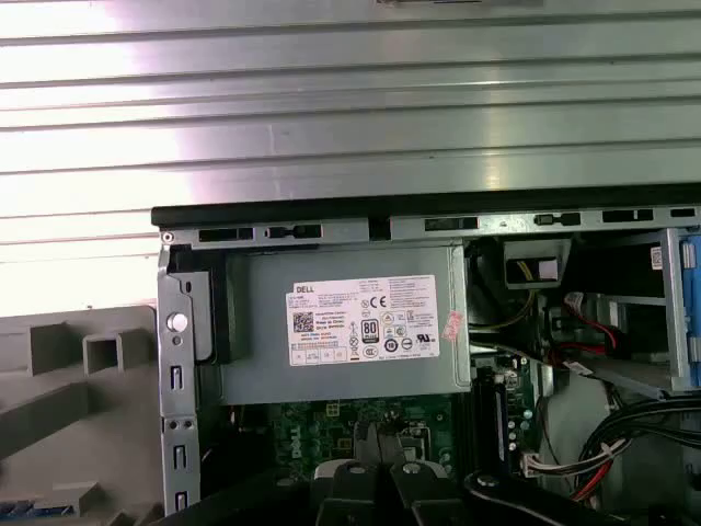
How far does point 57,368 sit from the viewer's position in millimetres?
355

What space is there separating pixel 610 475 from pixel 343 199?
0.358 meters

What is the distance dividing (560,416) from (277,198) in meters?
0.313

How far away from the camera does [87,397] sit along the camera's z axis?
1.201ft

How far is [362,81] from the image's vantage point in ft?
1.263

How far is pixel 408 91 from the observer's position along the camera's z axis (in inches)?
15.18

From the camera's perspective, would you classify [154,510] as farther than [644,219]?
Yes

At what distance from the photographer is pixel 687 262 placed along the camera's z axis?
22.6 cm

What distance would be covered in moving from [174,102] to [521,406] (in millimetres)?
399

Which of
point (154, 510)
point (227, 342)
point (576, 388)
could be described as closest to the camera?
point (227, 342)

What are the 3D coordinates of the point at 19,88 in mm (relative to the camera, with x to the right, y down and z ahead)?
(-292, -160, 381)

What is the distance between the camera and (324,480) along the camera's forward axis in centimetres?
10.8

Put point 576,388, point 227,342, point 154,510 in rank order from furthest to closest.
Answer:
point 576,388
point 154,510
point 227,342

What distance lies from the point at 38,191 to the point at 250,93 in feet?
0.672

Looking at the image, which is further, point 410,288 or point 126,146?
point 126,146

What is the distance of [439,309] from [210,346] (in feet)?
0.381

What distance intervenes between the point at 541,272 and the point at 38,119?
42.7 centimetres

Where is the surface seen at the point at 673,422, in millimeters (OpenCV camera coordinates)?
(226, 107, 299)

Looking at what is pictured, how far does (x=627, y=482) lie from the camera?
0.378 m

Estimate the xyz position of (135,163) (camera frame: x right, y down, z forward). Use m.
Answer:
(-0.188, -0.093, 0.380)

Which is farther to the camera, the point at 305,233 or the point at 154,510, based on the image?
the point at 154,510

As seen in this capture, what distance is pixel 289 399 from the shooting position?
223mm

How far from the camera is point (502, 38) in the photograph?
0.389 meters
